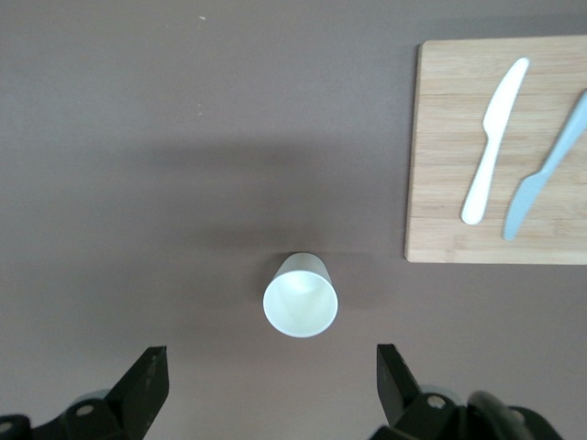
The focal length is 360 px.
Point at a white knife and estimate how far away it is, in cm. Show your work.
Pixel: (498, 112)
Endpoints: (466, 223), (515, 62)
Apparent size = sqrt((515 - 466)^2 + (223 - 62)^2) = 168 px
Actual size ≈ 17.0 cm
Depth = focal length * actual size / apparent size = 360 * 17.0 / 168 = 36.4 cm
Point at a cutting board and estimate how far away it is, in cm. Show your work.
Pixel: (461, 72)
Endpoints: (496, 39), (496, 262)
Apparent size = 262 - 39 = 223 px
Actual size ≈ 23.8 cm
Depth = focal length * actual size / apparent size = 360 * 23.8 / 223 = 38.4 cm
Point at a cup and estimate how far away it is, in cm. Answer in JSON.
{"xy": [300, 302], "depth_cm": 43.1}
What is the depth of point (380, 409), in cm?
49.0
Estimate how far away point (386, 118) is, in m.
0.390
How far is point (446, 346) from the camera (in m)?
0.458
